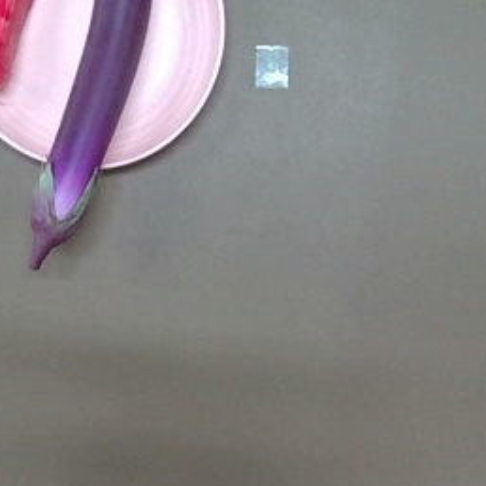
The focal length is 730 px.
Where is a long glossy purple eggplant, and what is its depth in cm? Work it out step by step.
Pixel: (119, 25)
Edges: (72, 87), (124, 101)
Span in the image = sqrt((124 - 72)^2 + (101 - 87)^2) = 54 px
True span ≈ 3.7 cm
Depth = focal length * true span / span in the image = 730 * 3.7 / 54 = 50.0 cm
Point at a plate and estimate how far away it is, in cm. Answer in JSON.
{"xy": [185, 38], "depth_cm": 53.2}
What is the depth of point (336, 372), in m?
0.59
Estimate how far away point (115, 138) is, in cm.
54.1
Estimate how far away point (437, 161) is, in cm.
55.8
